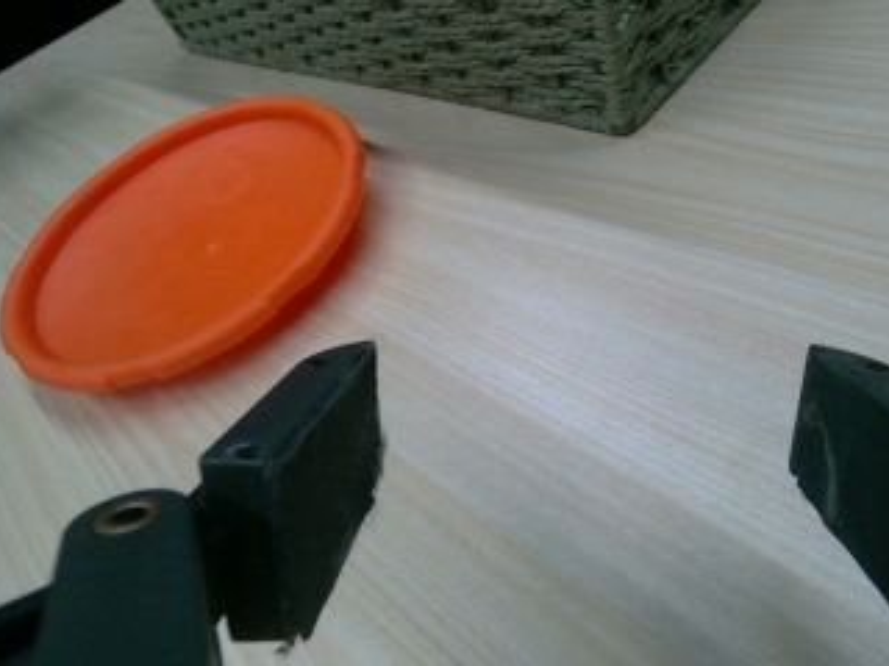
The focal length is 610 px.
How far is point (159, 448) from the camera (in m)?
0.192
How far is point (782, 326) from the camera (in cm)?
16.0
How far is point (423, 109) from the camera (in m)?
0.282
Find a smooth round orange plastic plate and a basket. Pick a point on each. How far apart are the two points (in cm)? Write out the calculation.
Smooth round orange plastic plate: pixel (170, 256), depth ≈ 25.0 cm
Basket: pixel (579, 62), depth ≈ 21.6 cm
Offset in the image plane ≈ 17.9 cm
Depth offset = 25.0 - 21.6 = 3.4 cm
Distance = sqrt(offset in the image plane^2 + depth offset^2) = sqrt(17.9^2 + 3.4^2) = 18.2 cm
